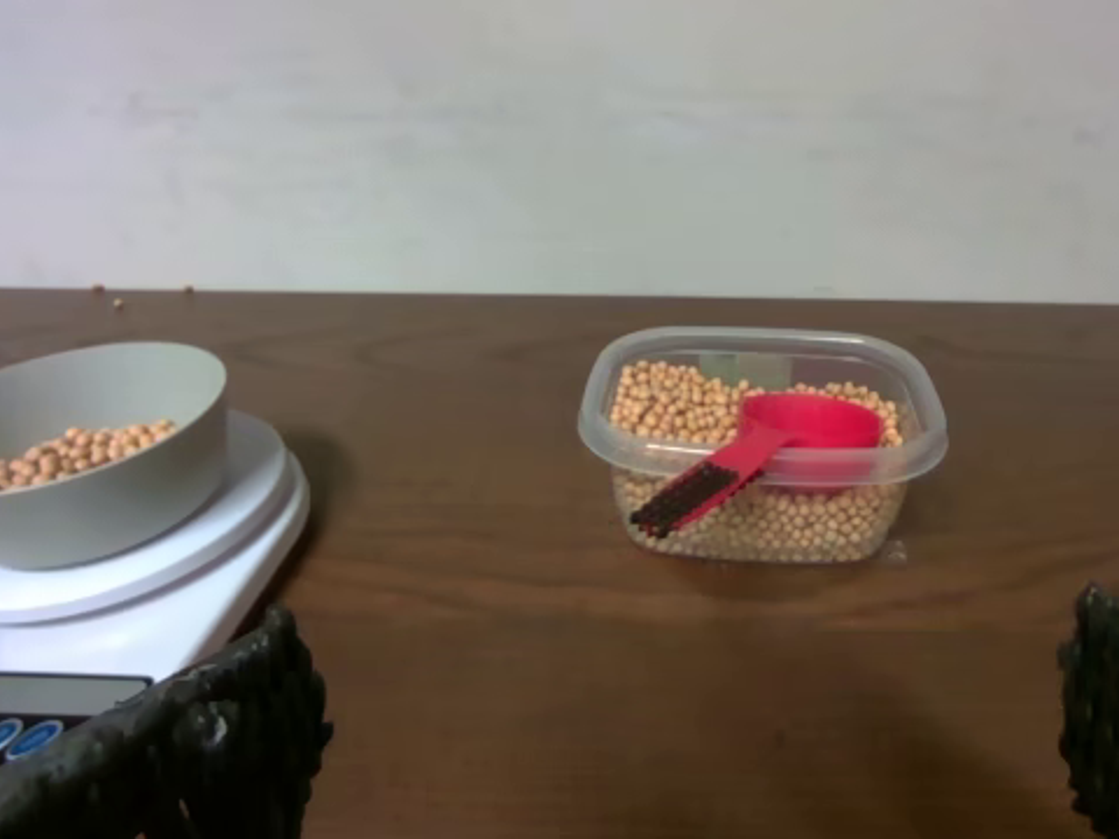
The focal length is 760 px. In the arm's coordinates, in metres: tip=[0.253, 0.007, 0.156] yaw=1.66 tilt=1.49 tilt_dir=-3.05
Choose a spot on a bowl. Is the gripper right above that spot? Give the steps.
Bowl: pixel (54, 525)
Going straight down, the gripper lands: below the image
Error right in the image ≈ -0.224 m
Error up in the image ≈ 0.148 m
Image right, in the arm's axes = (cos(yaw), sin(yaw)) = (cos(1.66), sin(1.66)) = (-0.089, 0.996)
Image up, in the arm's axes = (-sin(yaw), cos(yaw)) = (-0.996, -0.089)
Move = error right · image right + error up · image up = -0.224 · (-0.089, 0.996) + 0.148 · (-0.996, -0.089) = (-0.127, -0.236) m
Goal = tip + move = (0.253, 0.007) + (-0.127, -0.236) = (0.126, -0.229) m
Distance to move = √((-0.127)² + (-0.236)²) = 0.268 m
Lined up (within 0.02 m)? 0.268 ≥ 0.02, so no
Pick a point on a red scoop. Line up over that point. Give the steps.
Red scoop: pixel (835, 420)
Going straight down, the gripper lands: below the image
Error right in the image ≈ 0.071 m
Error up in the image ≈ 0.232 m
Image right, in the arm's axes = (cos(yaw), sin(yaw)) = (cos(1.66), sin(1.66)) = (-0.089, 0.996)
Image up, in the arm's axes = (-sin(yaw), cos(yaw)) = (-0.996, -0.089)
Move = error right · image right + error up · image up = 0.071 · (-0.089, 0.996) + 0.232 · (-0.996, -0.089) = (-0.237, 0.050) m
Goal = tip + move = (0.253, 0.007) + (-0.237, 0.050) = (0.016, 0.057) m
Distance to move = √((-0.237)² + 0.050²) = 0.242 m
Lined up already (within 0.02 m)? 0.242 ≥ 0.02, so no
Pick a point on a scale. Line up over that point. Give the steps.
Scale: pixel (59, 639)
Going straight down, the gripper lands: below the image
Error right in the image ≈ -0.233 m
Error up in the image ≈ 0.137 m
Image right, in the arm's axes = (cos(yaw), sin(yaw)) = (cos(1.66), sin(1.66)) = (-0.089, 0.996)
Image up, in the arm's axes = (-sin(yaw), cos(yaw)) = (-0.996, -0.089)
Move = error right · image right + error up · image up = -0.233 · (-0.089, 0.996) + 0.137 · (-0.996, -0.089) = (-0.116, -0.244) m
Goal = tip + move = (0.253, 0.007) + (-0.116, -0.244) = (0.137, -0.237) m
Distance to move = √((-0.116)² + (-0.244)²) = 0.270 m
Lined up already (within 0.02 m)? 0.270 ≥ 0.02, so no
